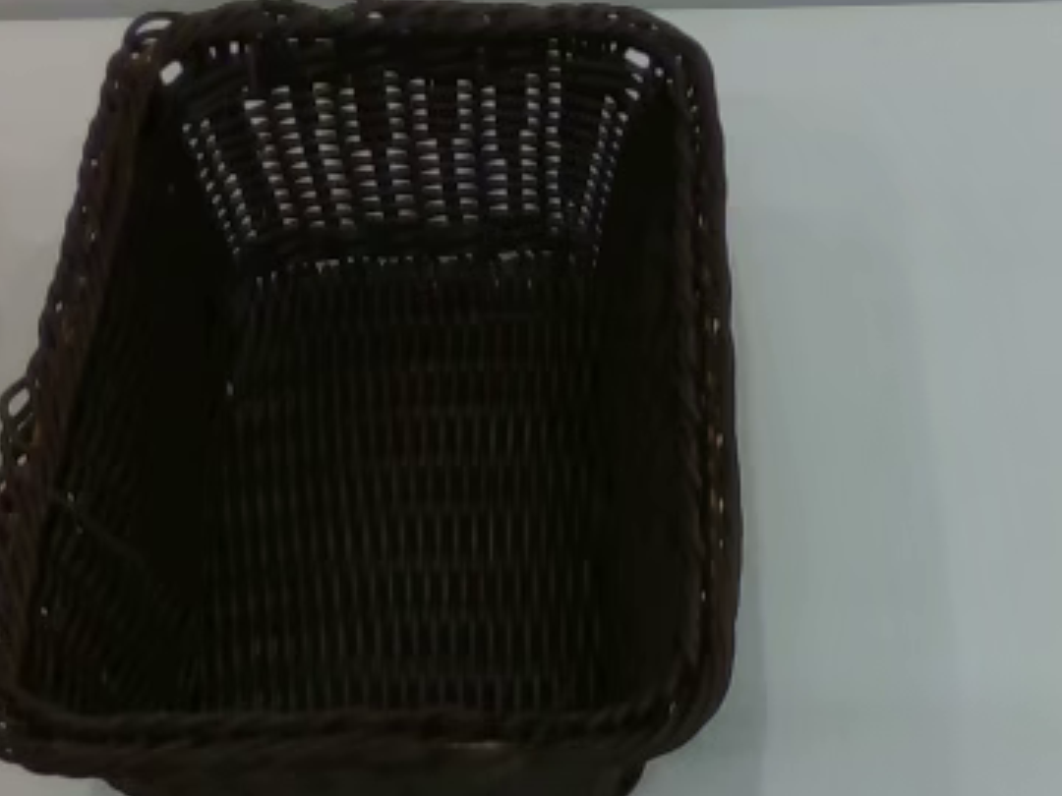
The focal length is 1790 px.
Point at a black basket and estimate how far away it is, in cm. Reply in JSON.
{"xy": [376, 434], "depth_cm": 61.1}
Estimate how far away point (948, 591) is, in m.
0.578
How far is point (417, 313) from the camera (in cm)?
64.2
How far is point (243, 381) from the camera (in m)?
0.625
